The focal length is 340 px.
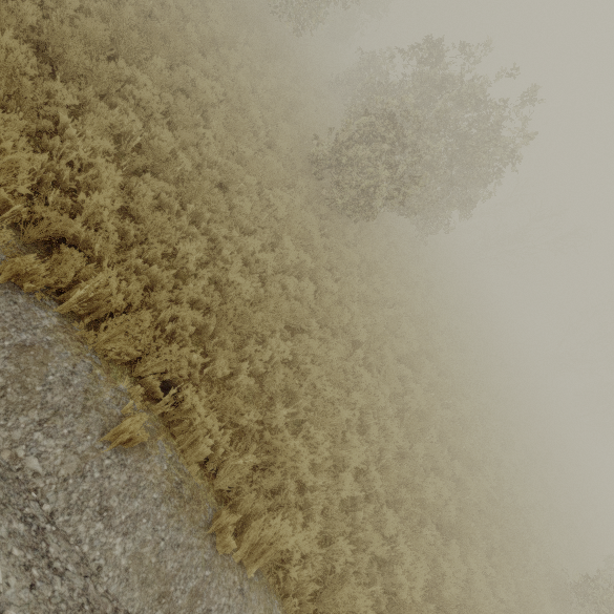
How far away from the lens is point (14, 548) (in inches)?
100

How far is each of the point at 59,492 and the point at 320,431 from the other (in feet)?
12.5

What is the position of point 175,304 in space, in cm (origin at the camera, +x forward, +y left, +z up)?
(546, 216, 4)

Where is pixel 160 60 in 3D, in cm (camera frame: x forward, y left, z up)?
(744, 338, 567)

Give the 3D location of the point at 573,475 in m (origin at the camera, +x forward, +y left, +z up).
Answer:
(25.56, -19.49, -12.32)

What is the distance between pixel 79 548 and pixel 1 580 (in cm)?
57

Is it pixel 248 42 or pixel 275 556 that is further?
pixel 248 42

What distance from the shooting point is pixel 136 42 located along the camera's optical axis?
7211 millimetres

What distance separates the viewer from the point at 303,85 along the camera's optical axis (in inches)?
676

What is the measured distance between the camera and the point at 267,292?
23.6ft

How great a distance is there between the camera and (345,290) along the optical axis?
927 cm

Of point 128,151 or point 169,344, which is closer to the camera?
point 169,344

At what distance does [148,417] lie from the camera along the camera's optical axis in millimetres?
4062

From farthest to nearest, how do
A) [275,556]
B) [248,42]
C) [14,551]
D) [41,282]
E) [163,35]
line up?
1. [248,42]
2. [163,35]
3. [275,556]
4. [41,282]
5. [14,551]

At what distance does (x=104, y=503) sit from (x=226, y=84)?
10.9m

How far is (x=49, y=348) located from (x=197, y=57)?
940 cm

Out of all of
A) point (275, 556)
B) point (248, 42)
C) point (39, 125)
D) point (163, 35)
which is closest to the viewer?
point (275, 556)

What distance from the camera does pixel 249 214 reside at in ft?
25.8

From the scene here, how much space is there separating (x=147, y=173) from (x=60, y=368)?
3.80 m

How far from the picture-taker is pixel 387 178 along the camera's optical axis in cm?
1084

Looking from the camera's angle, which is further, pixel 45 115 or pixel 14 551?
pixel 45 115

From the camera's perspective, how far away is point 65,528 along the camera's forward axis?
291 cm

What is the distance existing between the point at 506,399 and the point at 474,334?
4027 millimetres
